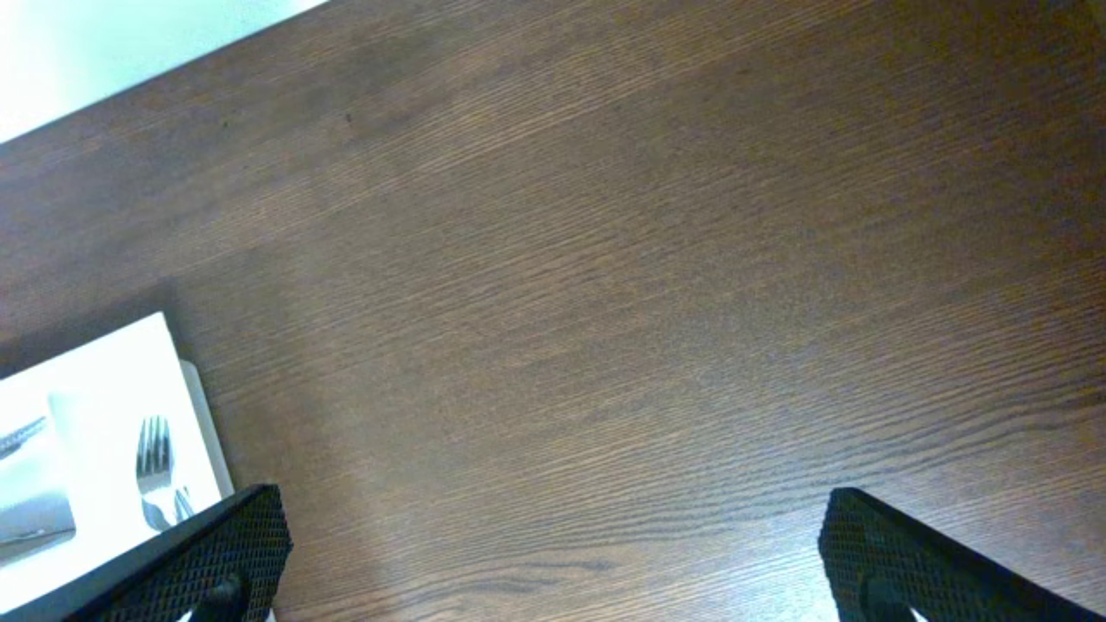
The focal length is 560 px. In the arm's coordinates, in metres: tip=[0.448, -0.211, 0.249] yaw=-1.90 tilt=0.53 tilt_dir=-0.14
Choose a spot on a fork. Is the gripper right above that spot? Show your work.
Fork: pixel (156, 448)
Going straight down, the gripper lands at: (596, 403)
Offset right in the picture ≈ -0.284 m
Offset up in the picture ≈ -0.032 m
Picture right, in the arm's axes = (cos(yaw), sin(yaw)) = (cos(-1.90), sin(-1.90)) = (-0.323, -0.946)
Picture up, in the arm's axes = (-sin(yaw), cos(yaw)) = (0.946, -0.323)
Move = offset right × picture right + offset up × picture up = -0.284 × (-0.323, -0.946) + (-0.032) × (0.946, -0.323) = (0.061, 0.279) m
Target = tip + move = (0.448, -0.211) + (0.061, 0.279) = (0.509, 0.068) m
Length of the move = √(0.061² + 0.279²) = 0.286 m
Lined up (within 0.02 m)? 0.286 ≥ 0.02, so no
